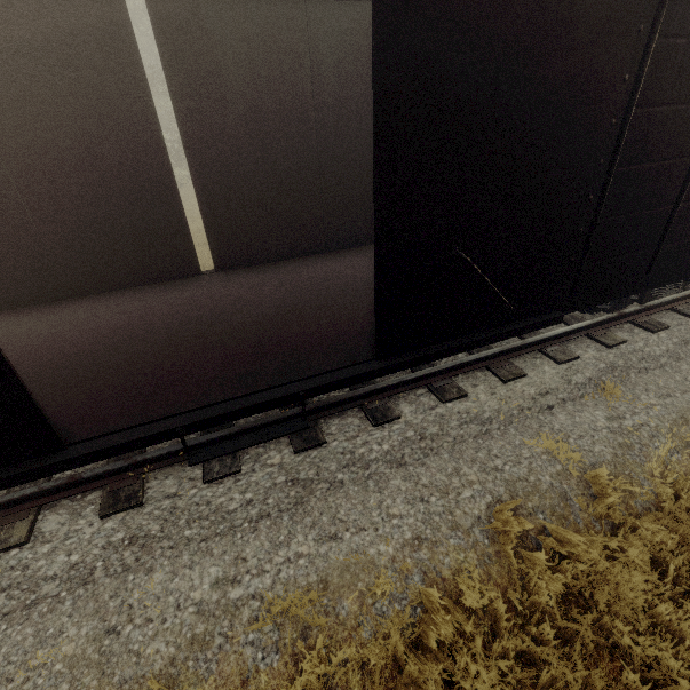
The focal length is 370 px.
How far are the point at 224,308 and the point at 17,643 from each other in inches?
144

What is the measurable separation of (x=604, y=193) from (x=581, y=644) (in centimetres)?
429

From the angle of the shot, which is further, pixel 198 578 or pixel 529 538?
pixel 529 538

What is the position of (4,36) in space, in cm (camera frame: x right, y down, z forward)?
(-369, -334, 397)

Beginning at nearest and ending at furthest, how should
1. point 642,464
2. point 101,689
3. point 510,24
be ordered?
point 510,24 → point 101,689 → point 642,464

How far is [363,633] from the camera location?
10.6ft

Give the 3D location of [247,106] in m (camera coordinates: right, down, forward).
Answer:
(-1.36, -3.31, 5.08)

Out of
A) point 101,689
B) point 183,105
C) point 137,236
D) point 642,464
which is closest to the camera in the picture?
point 101,689

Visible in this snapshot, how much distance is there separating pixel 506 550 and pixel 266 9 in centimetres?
689

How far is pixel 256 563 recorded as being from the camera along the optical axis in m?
3.53

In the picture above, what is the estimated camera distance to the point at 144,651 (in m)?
3.03

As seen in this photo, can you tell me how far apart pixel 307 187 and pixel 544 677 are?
638 cm

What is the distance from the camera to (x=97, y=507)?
3959mm

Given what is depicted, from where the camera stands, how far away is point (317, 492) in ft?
13.4

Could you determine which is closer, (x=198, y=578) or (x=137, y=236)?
(x=198, y=578)

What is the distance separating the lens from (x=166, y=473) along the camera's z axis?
14.0ft

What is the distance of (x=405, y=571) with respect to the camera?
3366 millimetres

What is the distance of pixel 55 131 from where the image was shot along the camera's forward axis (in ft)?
14.7

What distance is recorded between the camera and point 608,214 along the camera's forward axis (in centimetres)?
396

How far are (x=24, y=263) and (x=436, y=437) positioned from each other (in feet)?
19.6

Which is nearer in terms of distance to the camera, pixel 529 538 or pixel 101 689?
pixel 101 689

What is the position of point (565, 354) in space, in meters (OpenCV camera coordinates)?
(3.44, 0.14, 5.68)

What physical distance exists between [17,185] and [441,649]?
22.7 ft
